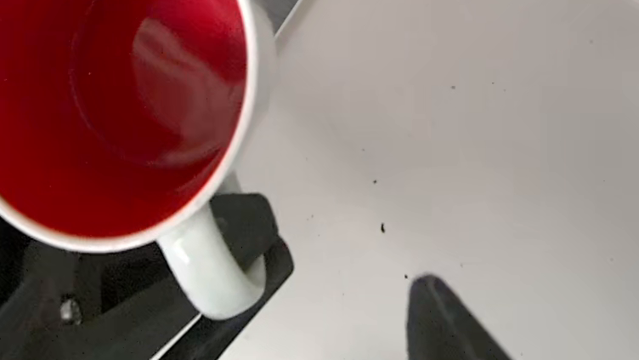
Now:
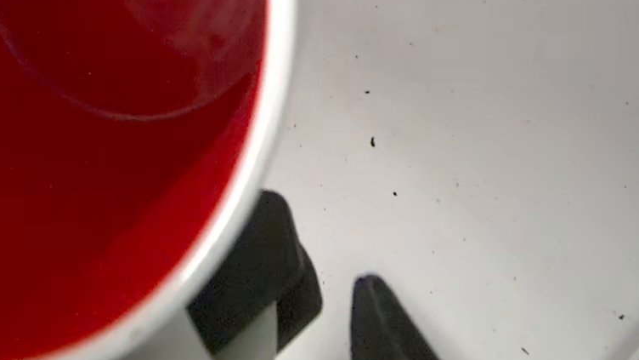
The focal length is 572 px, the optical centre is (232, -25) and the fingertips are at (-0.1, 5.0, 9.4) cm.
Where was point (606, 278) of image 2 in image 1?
[604, 348]
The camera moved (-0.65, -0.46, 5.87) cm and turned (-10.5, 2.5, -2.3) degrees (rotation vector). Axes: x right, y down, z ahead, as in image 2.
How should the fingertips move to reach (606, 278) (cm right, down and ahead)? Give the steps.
Match in image 1: (604, 348)
Lens distortion: small
Without the rotation = (604, 348) rotated by (10.5, -2.5, 2.3) degrees = (526, 218)
Parallax in x = 526 − 606 = -80 px
Pixels from centre = 526 − 232 = 294 px
Depth = (focal length × move right − pixels from centre × move ahead) / parallax = (572 × (-0.65) − 294 × 5.87) / (-80) = (-371.8 − 1725.78) / (-80) = -2097.58 / (-80) = 26.2 cm
Right of the camera ≈ 17.2 cm
Down from the camera ≈ 13.0 cm
Offset = (right, down, depth) − fingertips = (17.2, 13.0, 26.2) − (-0.1, 5.0, 9.4) = (17.3, 8.0, 16.8) cm
Between the fingers? no
